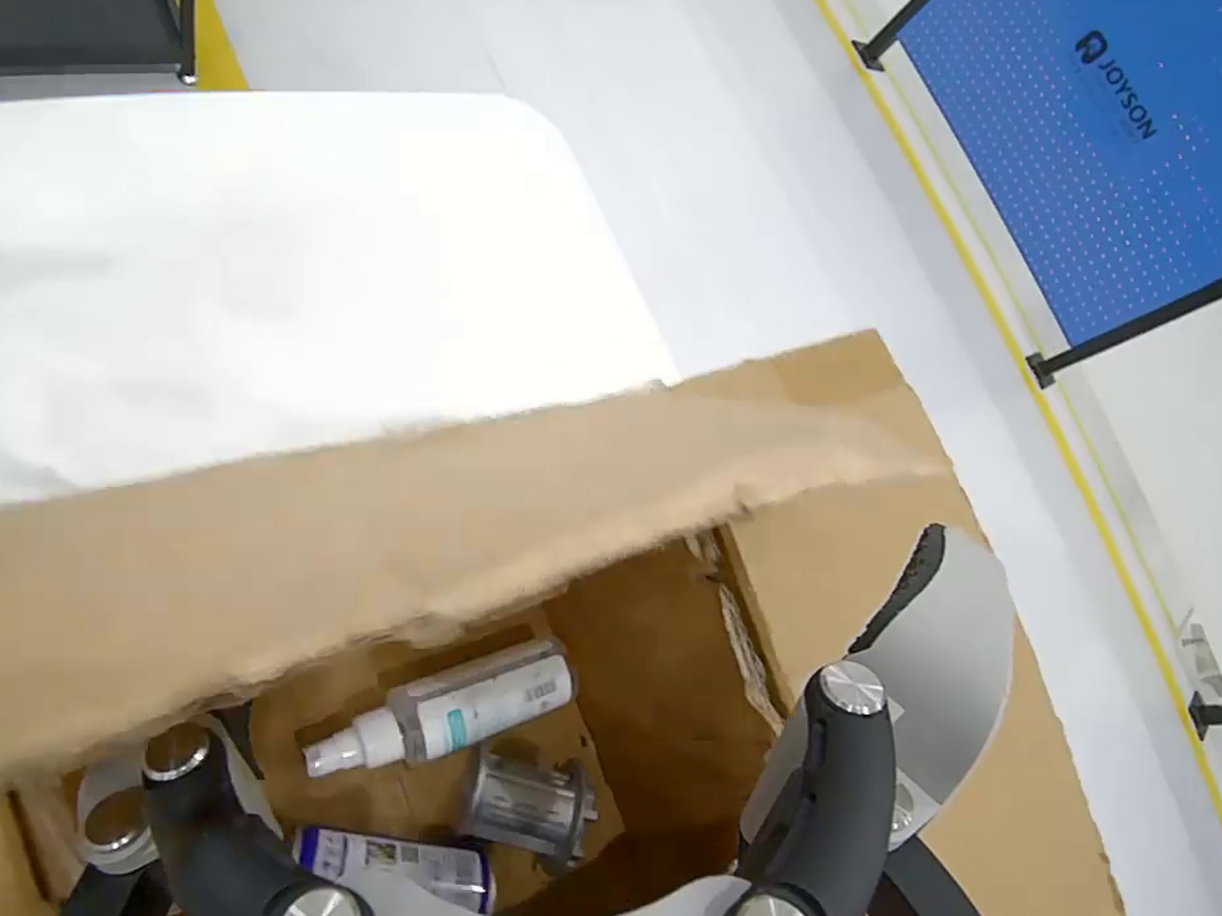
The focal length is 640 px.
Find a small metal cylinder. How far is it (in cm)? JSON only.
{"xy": [529, 806], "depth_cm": 32.4}
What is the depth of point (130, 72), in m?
1.154
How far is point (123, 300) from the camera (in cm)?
32.8
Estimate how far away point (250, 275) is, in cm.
36.0
